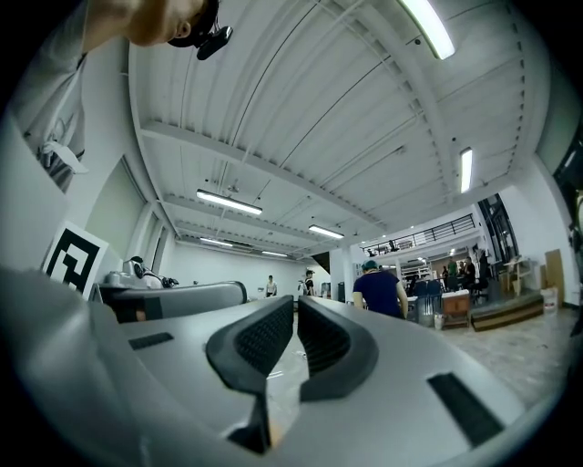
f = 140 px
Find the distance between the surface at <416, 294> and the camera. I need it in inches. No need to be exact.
Somewhere near 112 inches.
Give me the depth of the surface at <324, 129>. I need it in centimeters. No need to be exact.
It's 130 centimeters away.
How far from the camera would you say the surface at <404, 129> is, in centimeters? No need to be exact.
The camera is 113 centimeters from the surface at <404, 129>.
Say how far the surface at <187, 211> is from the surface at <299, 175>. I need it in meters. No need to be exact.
Approximately 3.06 meters.
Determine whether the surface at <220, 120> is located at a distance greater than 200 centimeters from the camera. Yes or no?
no
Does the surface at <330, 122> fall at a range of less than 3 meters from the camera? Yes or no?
yes
